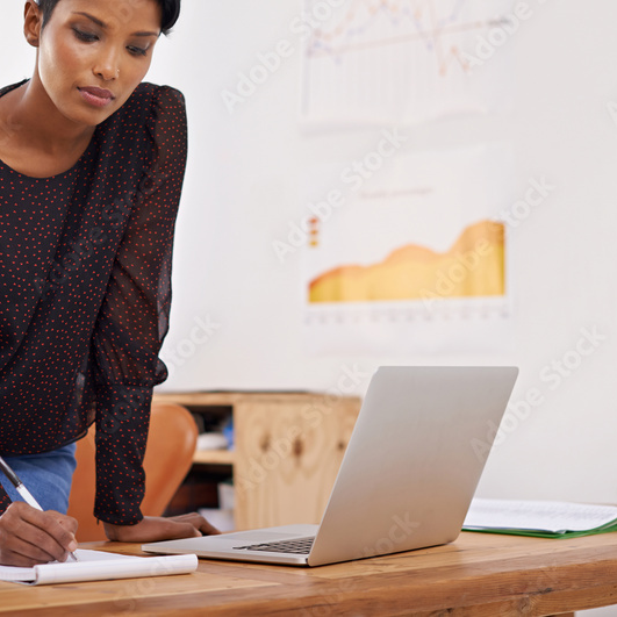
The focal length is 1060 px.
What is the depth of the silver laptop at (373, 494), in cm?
103.1
